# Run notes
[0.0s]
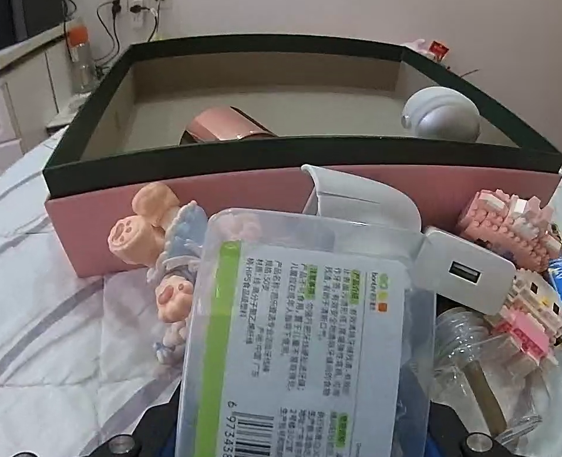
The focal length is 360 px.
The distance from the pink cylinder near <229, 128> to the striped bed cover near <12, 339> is 0.143 m.
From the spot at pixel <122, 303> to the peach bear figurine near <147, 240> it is 0.048 m.
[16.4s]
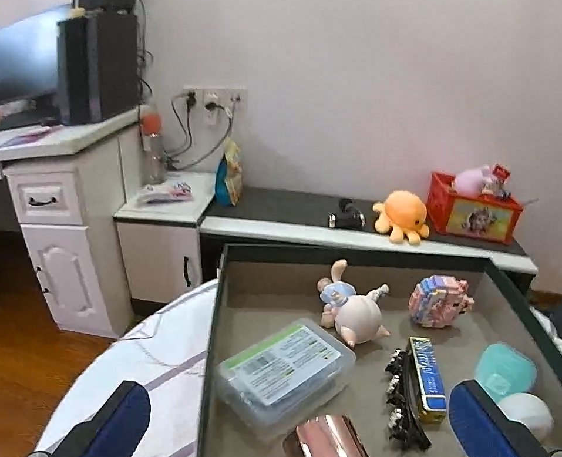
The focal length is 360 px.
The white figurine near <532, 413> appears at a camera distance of 0.160 m.
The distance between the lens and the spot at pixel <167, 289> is 1.242 m.
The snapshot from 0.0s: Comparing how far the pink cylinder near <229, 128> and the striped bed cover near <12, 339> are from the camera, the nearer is the striped bed cover.
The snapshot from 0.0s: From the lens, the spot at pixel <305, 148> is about 0.143 m away.
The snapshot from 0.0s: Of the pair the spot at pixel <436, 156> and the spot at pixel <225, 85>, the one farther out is the spot at pixel <225, 85>.
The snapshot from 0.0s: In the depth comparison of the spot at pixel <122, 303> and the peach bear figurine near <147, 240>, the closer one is the peach bear figurine near <147, 240>.
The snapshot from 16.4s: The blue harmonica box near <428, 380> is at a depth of 0.244 m.
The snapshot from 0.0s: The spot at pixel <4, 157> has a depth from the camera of 0.845 m.
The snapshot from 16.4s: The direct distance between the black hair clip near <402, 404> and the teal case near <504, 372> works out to 0.089 m.
